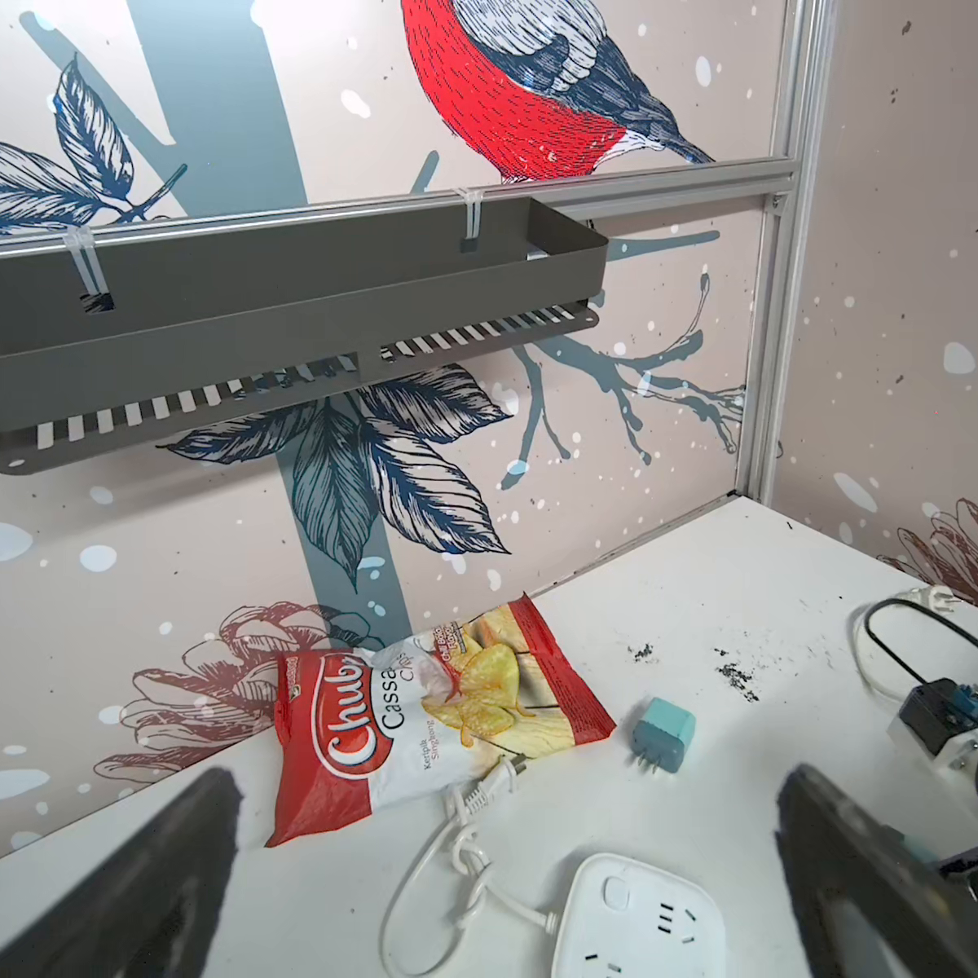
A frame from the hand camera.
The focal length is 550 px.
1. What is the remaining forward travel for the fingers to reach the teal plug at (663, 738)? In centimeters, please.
25.9
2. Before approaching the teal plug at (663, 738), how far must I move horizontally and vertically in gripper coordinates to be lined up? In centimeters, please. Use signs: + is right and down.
(13.8, 30.4)
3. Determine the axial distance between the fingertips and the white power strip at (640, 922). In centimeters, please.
13.0
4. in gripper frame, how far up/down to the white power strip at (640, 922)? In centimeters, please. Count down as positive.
30.3
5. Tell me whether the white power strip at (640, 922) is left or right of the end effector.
right
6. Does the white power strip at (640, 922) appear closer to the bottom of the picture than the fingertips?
yes
